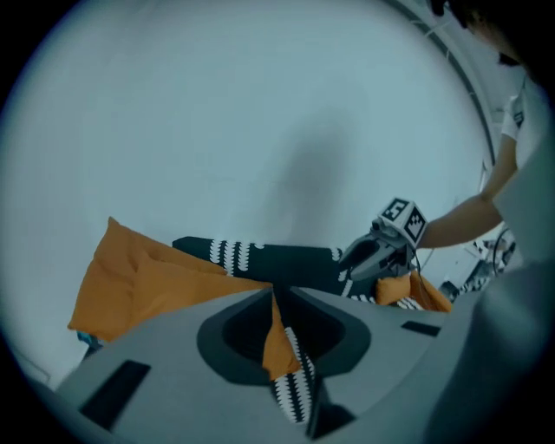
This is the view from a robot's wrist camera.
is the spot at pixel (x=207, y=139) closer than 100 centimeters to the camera Yes
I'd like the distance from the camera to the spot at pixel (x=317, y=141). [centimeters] 47.1
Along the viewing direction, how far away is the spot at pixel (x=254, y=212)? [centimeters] 56.1
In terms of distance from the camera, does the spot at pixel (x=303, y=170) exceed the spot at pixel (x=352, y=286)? No
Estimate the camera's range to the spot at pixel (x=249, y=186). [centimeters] 51.8
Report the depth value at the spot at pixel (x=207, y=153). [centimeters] 44.7
